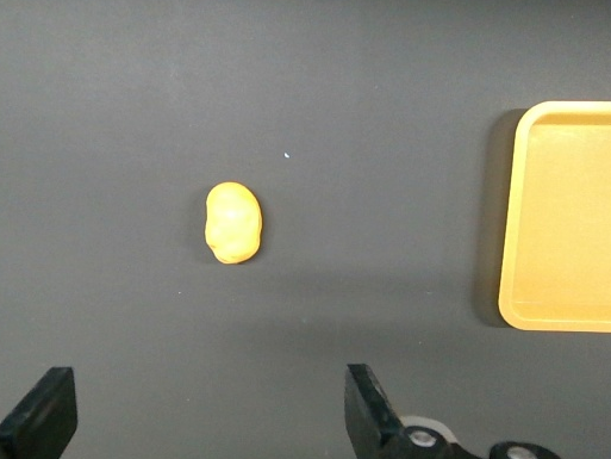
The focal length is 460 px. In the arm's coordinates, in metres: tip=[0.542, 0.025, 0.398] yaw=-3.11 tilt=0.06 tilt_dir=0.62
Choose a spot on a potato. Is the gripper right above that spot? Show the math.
Potato: pixel (234, 223)
Spot straight below the gripper: (247, 238)
Gap right in the image ≈ -0.013 m
Gap up in the image ≈ 0.017 m
Image right, in the arm's axes = (cos(yaw), sin(yaw)) = (cos(-3.11), sin(-3.11)) = (-1.000, -0.032)
Image up, in the arm's axes = (-sin(yaw), cos(yaw)) = (0.032, -1.000)
Move = gap right × image right + gap up × image up = -0.013 × (-1.000, -0.032) + 0.017 × (0.032, -1.000) = (0.014, -0.017) m
Target = tip + move = (0.542, 0.025) + (0.014, -0.017) = (0.556, 0.008) m
Length of the move = √(0.014² + (-0.017)²) = 0.022 m
Lined up (within 0.02 m)? 0.022 ≥ 0.02, so no
